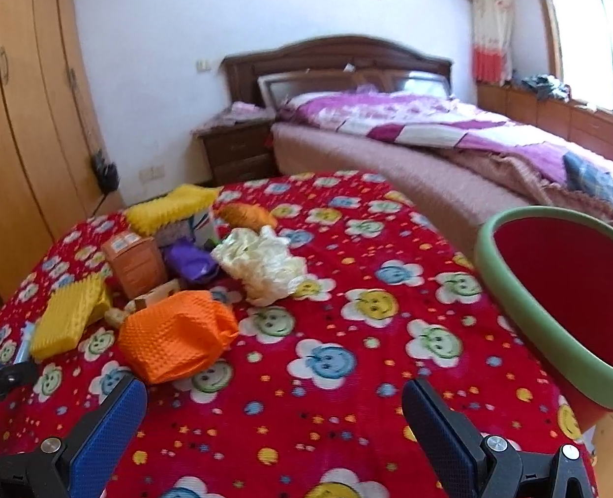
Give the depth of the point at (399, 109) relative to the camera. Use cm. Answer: The point at (399, 109) sits about 171 centimetres away.
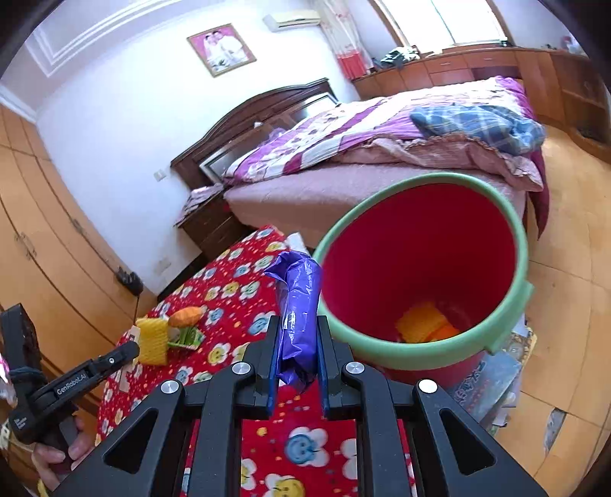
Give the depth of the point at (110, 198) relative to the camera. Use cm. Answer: The point at (110, 198) sits about 152 centimetres away.
